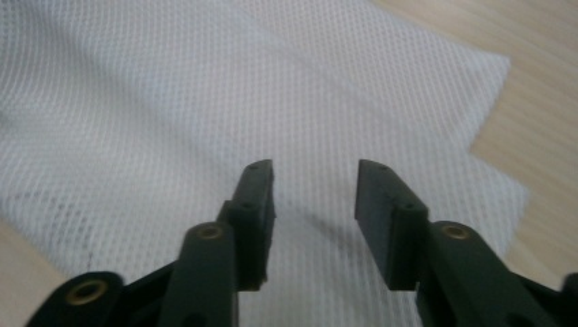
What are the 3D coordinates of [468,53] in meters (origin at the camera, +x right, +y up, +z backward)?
(0.108, 0.066, -0.176)

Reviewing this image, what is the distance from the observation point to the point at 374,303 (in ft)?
0.447

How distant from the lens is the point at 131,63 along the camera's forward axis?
17.4cm

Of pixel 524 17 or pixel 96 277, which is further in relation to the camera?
pixel 524 17

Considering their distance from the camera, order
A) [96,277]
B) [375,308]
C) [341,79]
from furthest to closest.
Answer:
[341,79], [375,308], [96,277]

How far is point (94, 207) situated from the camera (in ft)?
0.491

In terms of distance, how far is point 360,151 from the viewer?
0.158m

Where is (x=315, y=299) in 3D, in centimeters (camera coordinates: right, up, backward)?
(1.3, -6.3, -13.7)

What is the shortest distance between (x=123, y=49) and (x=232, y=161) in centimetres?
9.9

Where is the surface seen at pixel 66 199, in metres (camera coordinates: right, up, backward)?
(-0.114, -0.019, -0.150)

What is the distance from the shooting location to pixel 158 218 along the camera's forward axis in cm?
14.8

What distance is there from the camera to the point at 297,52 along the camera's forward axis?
7.00 inches

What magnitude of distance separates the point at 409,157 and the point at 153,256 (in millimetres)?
136

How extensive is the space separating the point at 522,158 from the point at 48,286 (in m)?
0.252

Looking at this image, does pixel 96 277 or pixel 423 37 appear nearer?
pixel 96 277

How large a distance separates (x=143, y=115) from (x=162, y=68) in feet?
0.101

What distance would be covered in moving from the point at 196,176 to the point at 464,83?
0.160 m

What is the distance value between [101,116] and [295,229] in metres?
0.126

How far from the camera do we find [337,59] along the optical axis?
177mm

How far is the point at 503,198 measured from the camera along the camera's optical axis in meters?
0.154

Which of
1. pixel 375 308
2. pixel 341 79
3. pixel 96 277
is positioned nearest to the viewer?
pixel 96 277

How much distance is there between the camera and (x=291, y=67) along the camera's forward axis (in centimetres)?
17.5

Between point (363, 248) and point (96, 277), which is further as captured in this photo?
point (363, 248)
